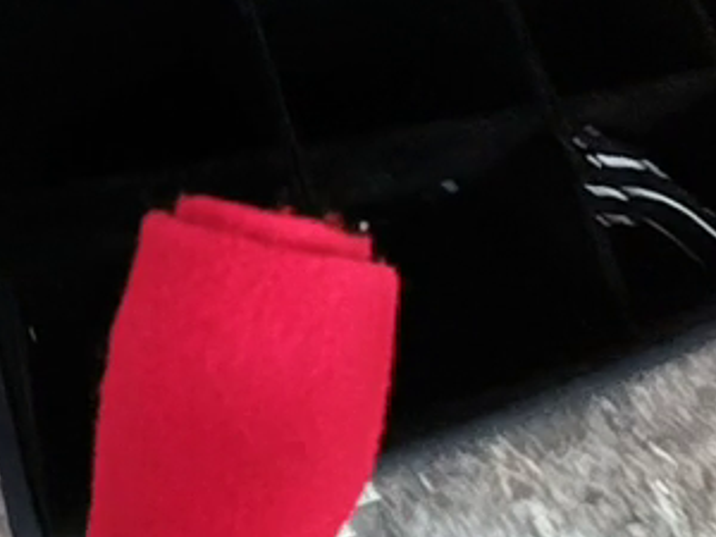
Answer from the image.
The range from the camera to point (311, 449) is 7.8 cm.
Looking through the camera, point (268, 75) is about 21.5 cm away.
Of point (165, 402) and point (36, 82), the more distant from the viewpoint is point (36, 82).
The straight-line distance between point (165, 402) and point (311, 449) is 1.5 cm.
